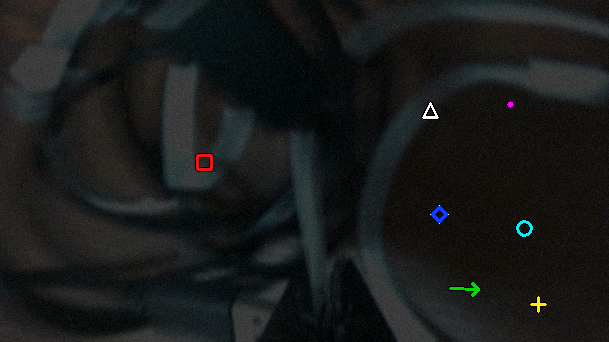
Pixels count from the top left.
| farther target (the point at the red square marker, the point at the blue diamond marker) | point at the red square marker |
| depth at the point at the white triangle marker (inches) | 4.8 |
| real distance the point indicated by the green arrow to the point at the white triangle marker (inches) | 2.1 |
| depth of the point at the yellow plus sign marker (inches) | 4.6 |
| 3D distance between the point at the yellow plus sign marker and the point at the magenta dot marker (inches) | 2.2 |
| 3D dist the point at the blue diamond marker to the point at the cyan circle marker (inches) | 0.9 |
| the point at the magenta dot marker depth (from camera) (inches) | 4.6 |
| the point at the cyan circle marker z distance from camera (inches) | 4.6 |
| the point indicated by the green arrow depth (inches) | 4.7 |
